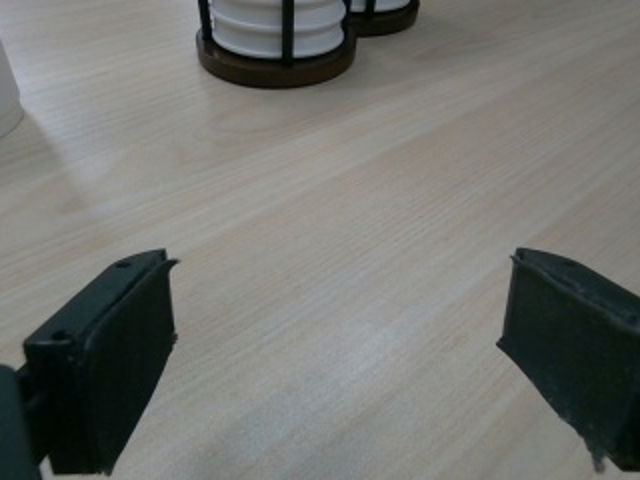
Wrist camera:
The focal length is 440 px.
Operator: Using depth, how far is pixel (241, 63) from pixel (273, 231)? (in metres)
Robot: Approximately 0.131 m.
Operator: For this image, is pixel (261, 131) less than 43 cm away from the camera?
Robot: Yes.
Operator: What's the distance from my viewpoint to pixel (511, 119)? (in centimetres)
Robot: Approximately 25.1 cm.
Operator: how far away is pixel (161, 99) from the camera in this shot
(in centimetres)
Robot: Approximately 24.9 cm.
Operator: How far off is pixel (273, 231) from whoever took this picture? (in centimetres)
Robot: Approximately 18.0 cm.
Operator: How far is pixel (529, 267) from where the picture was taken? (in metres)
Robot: Approximately 0.089 m.
